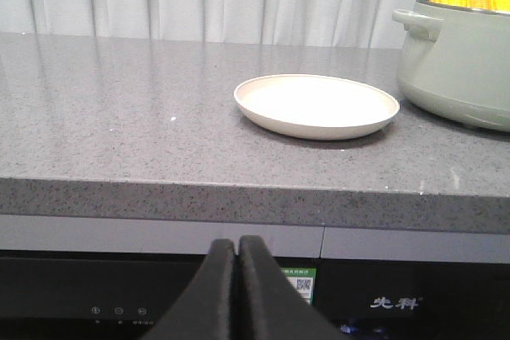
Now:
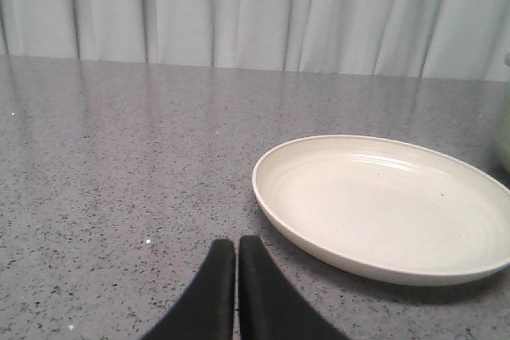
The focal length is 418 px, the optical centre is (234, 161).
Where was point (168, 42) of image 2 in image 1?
[168, 22]
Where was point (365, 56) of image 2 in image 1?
[325, 32]
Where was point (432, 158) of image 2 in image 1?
[353, 86]
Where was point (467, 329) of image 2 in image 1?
[350, 156]
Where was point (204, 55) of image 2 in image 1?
[196, 32]
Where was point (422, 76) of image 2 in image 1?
[369, 47]
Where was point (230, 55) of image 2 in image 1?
[217, 32]
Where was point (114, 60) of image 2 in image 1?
[123, 37]
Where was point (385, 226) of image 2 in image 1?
[316, 119]
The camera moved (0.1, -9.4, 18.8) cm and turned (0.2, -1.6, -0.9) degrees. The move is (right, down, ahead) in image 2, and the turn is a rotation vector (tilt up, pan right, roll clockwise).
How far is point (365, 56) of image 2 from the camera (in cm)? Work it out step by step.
In image 1: (325, 32)
Lens distortion: small
Corrected for the turn = (325, 32) rotated by (-0.2, 1.6, 0.9) degrees = (339, 34)
Disparity in x = 339 - 365 = -26 px
Pixels from centre = 339 - 234 = 105 px
Depth = (focal length · move right - pixels from centre · move ahead) / disparity = (418 · 0.1 - 105 · 18.8) / (-26) = (41.8 - 1974) / (-26) = -1932.2 / (-26) = 74.3 cm
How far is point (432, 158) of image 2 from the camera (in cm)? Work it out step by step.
In image 1: (353, 86)
Lens distortion: small
Corrected for the turn = (353, 86) rotated by (-0.2, 1.6, 0.9) degrees = (367, 89)
Disparity in y = 89 - 158 = -69 px
Pixels from centre = 89 - 161 = -72 px
Depth = (focal length · move down - pixels from centre · move ahead) / disparity = (418 · (-9.4) - (-72) · 18.8) / (-69) = (-3929.2 - (-1353.6)) / (-69) = -2575.6 / (-69) = 37.3 cm
